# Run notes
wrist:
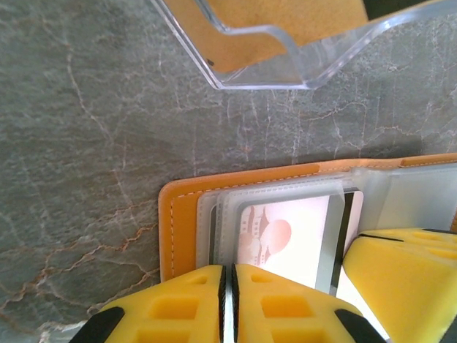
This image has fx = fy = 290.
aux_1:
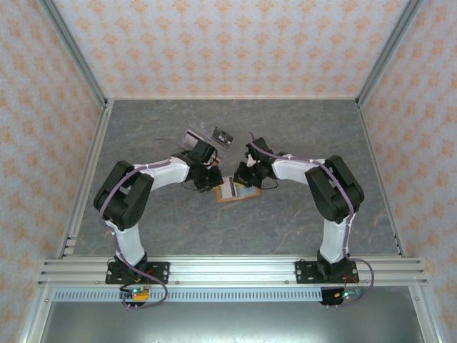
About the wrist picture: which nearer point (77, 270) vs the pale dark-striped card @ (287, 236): Point (77, 270).
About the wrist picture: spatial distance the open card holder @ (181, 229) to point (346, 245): 0.070 m.
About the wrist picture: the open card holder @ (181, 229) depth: 0.084 m.
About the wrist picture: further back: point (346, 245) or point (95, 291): Point (346, 245).
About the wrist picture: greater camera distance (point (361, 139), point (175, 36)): Point (361, 139).
